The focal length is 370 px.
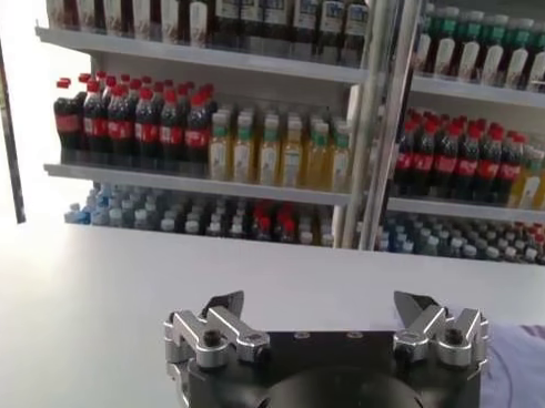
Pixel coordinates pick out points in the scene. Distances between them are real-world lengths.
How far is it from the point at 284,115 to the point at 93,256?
2.587 ft

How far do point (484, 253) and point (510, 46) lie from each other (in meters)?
0.64

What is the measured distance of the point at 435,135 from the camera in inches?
42.85

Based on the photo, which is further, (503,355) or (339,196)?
(339,196)

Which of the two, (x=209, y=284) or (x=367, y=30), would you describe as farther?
(x=367, y=30)

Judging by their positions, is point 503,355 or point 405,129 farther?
point 405,129

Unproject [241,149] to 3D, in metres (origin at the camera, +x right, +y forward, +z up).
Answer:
(-0.088, 1.075, 0.158)

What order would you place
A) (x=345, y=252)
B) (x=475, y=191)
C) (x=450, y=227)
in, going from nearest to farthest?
(x=345, y=252), (x=475, y=191), (x=450, y=227)

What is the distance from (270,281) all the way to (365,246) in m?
0.62

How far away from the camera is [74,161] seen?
110.0 cm

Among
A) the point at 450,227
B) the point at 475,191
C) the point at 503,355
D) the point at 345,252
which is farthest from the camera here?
the point at 450,227

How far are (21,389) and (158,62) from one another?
47.71 inches

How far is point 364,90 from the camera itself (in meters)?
1.08

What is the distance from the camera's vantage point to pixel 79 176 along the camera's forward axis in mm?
1088

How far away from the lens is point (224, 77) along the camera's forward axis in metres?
1.32

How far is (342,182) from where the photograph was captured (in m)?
1.09

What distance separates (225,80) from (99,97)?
434 millimetres

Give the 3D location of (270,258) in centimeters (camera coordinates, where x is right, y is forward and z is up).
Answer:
(-0.2, 53.2, -8.0)

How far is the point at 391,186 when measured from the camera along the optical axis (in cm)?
101.0

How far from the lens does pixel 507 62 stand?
102.9 centimetres

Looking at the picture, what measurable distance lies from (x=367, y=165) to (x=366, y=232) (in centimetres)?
19.0

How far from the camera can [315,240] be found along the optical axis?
47.41 inches

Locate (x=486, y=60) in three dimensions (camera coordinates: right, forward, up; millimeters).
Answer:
(621, 1018, 416)
